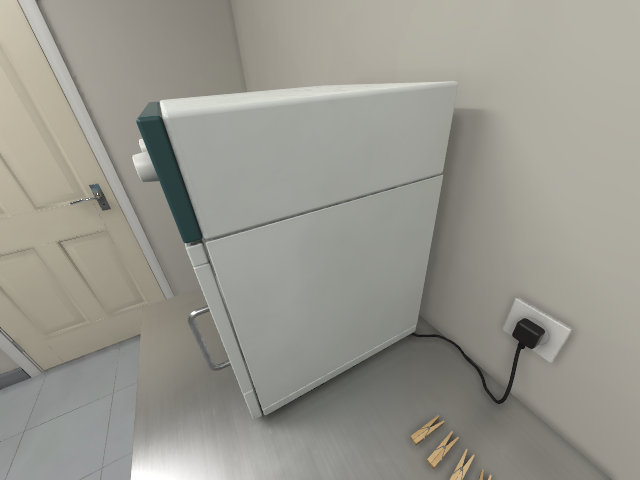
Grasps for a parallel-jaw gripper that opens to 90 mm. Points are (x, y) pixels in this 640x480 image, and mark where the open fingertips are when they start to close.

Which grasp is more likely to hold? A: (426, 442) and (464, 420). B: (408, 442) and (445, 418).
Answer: B

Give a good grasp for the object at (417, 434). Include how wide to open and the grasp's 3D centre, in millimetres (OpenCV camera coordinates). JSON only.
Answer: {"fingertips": [[419, 419], [435, 440]], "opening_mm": 40, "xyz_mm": [201, 355, 499]}

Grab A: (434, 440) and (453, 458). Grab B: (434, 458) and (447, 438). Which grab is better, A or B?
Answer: A

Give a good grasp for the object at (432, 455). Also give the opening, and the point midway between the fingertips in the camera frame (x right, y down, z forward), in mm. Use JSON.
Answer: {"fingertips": [[433, 439], [453, 460]], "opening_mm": 38, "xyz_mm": [217, 371, 471]}

